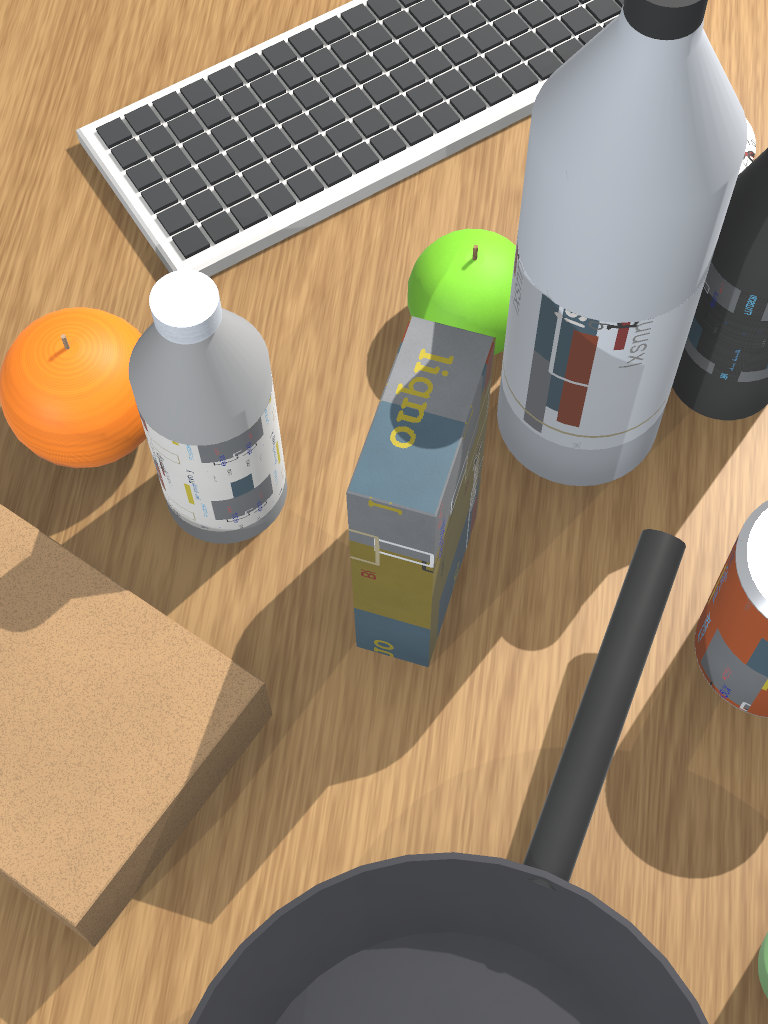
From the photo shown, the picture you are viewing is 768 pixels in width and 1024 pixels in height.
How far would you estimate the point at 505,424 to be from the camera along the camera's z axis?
0.790 m

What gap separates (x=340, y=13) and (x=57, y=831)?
54.0 cm

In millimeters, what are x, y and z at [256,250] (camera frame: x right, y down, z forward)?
(-74, -151, 859)

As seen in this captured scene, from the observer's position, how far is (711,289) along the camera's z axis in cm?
72.8

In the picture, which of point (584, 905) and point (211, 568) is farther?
point (211, 568)

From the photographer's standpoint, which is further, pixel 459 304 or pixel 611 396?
pixel 459 304

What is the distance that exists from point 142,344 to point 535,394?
19.5 centimetres

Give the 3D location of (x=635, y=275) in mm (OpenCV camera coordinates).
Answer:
(106, -99, 623)

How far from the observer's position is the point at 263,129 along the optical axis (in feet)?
2.901

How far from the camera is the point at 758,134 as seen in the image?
0.900 metres

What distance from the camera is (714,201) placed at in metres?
0.596

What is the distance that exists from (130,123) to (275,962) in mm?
499

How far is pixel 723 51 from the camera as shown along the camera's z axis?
0.930m

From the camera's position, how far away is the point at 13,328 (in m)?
0.841

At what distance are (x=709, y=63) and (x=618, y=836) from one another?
1.168 feet

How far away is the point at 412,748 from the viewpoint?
0.728m

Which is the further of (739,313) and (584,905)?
(739,313)

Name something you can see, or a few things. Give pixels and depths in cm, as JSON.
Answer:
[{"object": "box", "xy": [418, 488], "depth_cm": 60.0}]
